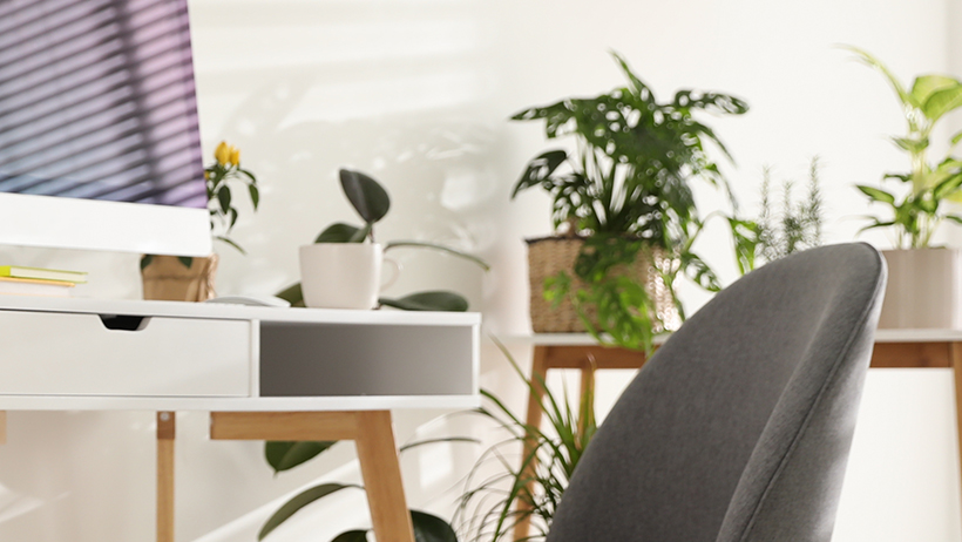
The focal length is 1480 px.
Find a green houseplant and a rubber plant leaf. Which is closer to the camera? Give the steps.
Green houseplant: pixel (627, 204), depth ≈ 246.0 cm
Rubber plant leaf: pixel (428, 302), depth ≈ 215.3 cm
Depths: 215.3 < 246.0
Answer: rubber plant leaf
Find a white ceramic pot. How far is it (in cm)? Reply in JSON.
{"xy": [344, 275], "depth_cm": 187.3}
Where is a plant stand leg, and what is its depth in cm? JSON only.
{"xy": [587, 393], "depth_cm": 219.4}
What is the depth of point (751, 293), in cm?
169.7
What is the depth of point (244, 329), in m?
1.68
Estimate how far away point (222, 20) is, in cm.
221.3
